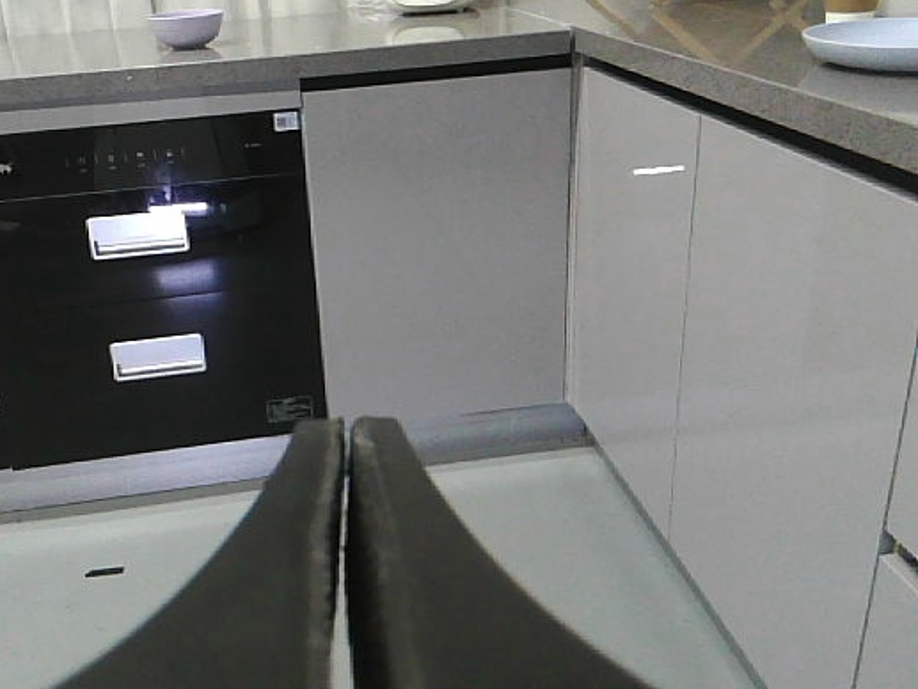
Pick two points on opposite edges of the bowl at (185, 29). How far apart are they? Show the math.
Physical size ~ 11.4 cm
Opposite edges: (151, 29), (219, 29)
Apparent size = 219 - 151 = 68 px
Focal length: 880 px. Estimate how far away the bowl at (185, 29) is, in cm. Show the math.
Depth = focal length * physical size / apparent size = 880 * 11.4 / 68 = 147.5 cm
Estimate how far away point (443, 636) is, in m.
0.069
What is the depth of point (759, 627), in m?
1.048
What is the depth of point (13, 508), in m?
1.681
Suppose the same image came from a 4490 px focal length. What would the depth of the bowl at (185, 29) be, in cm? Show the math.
Depth = focal length * physical size / apparent size = 4490 * 11.4 / 68 = 752.7 cm
